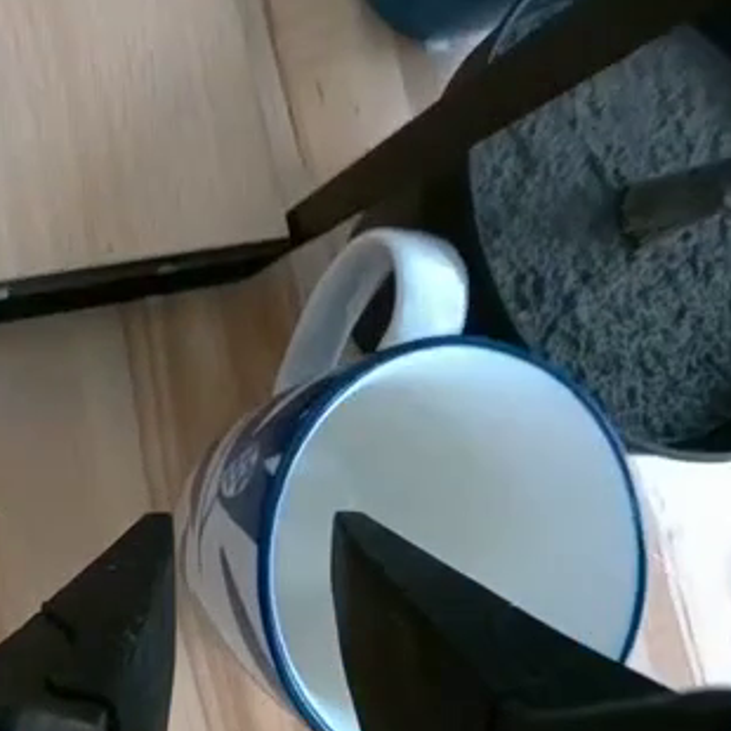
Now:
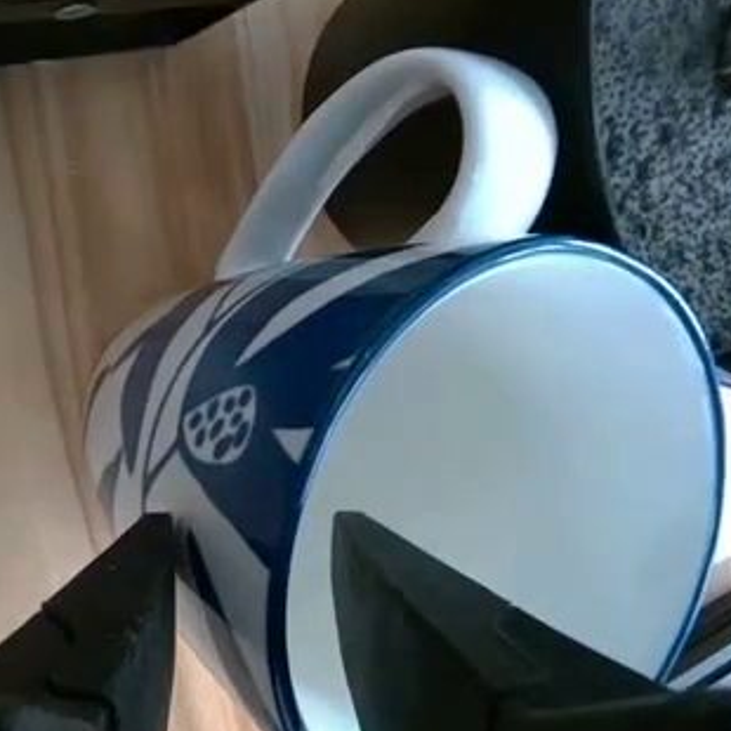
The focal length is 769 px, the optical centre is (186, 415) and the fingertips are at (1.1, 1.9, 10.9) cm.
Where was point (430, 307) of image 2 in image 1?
[360, 381]
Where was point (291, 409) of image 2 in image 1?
[274, 445]
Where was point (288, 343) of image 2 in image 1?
[282, 414]
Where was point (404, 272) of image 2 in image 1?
[352, 364]
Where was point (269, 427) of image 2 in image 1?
[262, 460]
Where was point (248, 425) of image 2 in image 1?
[252, 465]
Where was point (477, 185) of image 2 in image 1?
[406, 311]
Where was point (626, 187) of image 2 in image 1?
[555, 314]
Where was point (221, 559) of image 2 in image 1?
[241, 570]
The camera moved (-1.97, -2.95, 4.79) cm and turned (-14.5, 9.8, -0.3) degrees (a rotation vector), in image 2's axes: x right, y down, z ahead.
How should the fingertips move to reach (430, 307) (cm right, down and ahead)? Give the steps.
In image 1: (360, 381)
Lens distortion: small
Without the rotation = (360, 381) rotated by (14.5, -9.8, 0.3) degrees = (230, 183)
Shift in x = 230 - 430 = -200 px
Pixels from centre = 230 - 186 = 44 px
Depth = (focal length · move right - pixels from centre · move ahead) / shift = (769 · (-1.97) - 44 · 4.79) / (-200) = (-1514.93 - 210.76) / (-200) = -1725.69 / (-200) = 8.6 cm
Right of the camera = (x - centre x) · depth / focal length = (430 - 186) · 8.6 / 769 = 2.7 cm
Down from the camera = (y - centre y) · depth / focal length = (307 - 415) · 8.6 / 769 = -1.2 cm
Offset = (right, down, depth) - fingertips = (2.7, -1.2, 8.6) - (1.1, 1.9, 10.9) = (1.6, -3.1, -2.3) cm
If I closed now, would that point be between the fingertips? no
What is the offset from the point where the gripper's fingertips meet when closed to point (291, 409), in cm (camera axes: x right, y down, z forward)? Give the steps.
In image 1: (274, 445)
Lens distortion: small
Without the rotation = (274, 445) rotated by (14.5, -9.8, 0.3) degrees = (142, 248)
Shift in y = 248 - 409 = -161 px
Pixels from centre = 248 - 415 = -167 px
Depth = (focal length · move down - pixels from centre · move ahead) / shift = (769 · (-2.95) - (-167) · 4.79) / (-161) = (-2268.55 - (-799.93)) / (-161) = -1468.62 / (-161) = 9.1 cm
Right of the camera = (x - centre x) · depth / focal length = (291 - 186) · 9.1 / 769 = 1.2 cm
Down from the camera = (y - centre y) · depth / focal length = (409 - 415) · 9.1 / 769 = -0.1 cm
Offset = (right, down, depth) - fingertips = (1.2, -0.1, 9.1) - (1.1, 1.9, 10.9) = (0.1, -2.0, -1.8) cm
If I closed now, would that point be between the fingertips? no
